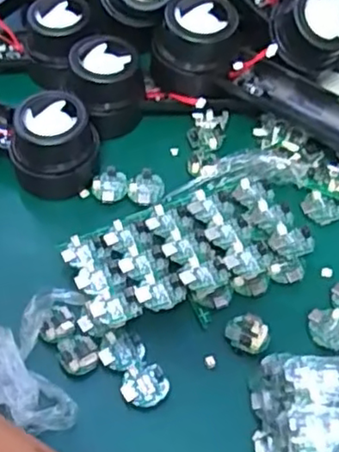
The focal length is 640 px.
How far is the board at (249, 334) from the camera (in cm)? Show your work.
Endpoints: (224, 334), (269, 334)
Actual size ≈ 2.6 cm
Apparent size = 269 − 224 = 45 px
Distance = focal length × actual size ÷ apparent size = 640 × 2.6 ÷ 45 = 37.0 cm
